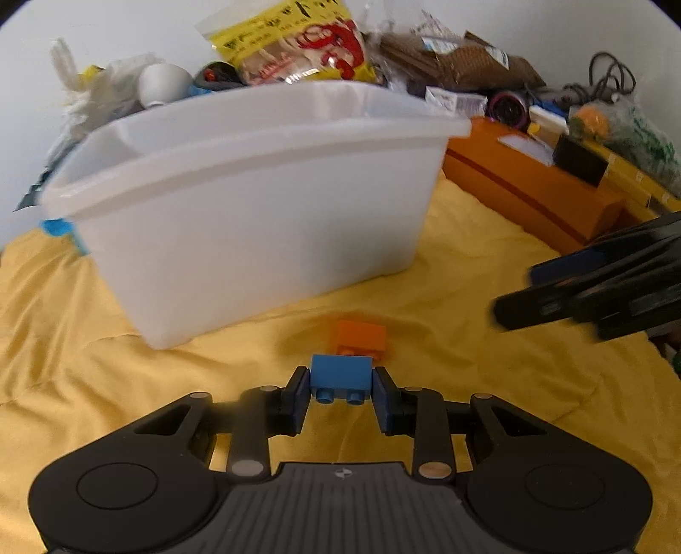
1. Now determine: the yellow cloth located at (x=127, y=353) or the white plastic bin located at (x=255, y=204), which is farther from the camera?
The yellow cloth, I'd say.
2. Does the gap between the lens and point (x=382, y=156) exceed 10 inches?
No.
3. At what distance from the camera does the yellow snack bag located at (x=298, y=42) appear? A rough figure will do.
It's 39 centimeters away.
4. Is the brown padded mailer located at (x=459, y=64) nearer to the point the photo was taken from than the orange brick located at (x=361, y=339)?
No.
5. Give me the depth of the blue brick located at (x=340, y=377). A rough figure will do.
Looks like 15 centimeters.
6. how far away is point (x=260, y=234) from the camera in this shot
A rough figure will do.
Looks like 18 centimeters.
